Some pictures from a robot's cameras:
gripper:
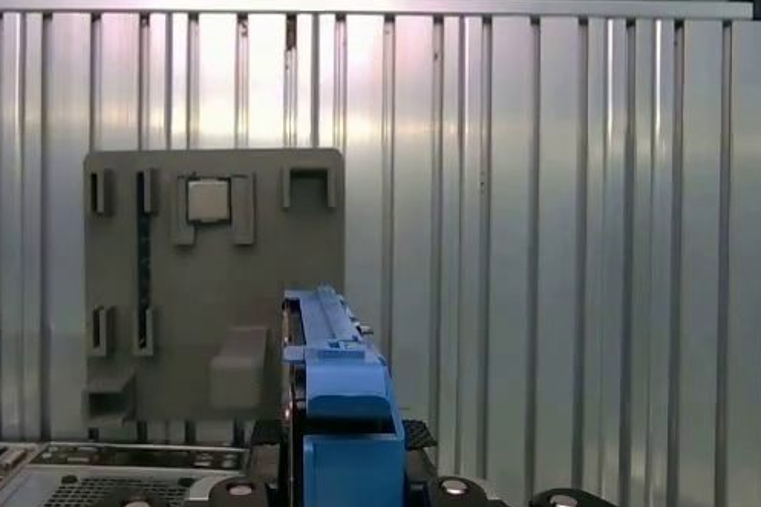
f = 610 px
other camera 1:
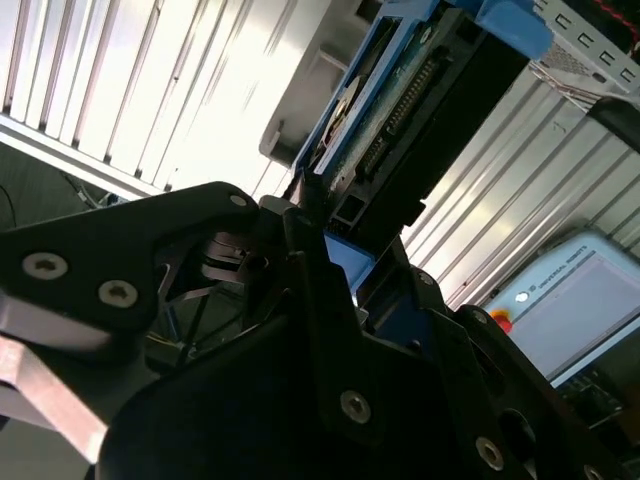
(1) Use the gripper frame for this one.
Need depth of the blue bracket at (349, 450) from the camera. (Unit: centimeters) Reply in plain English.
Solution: Close to 12.4 cm.
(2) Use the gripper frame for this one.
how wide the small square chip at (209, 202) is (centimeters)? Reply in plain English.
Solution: Something like 3.2 cm.
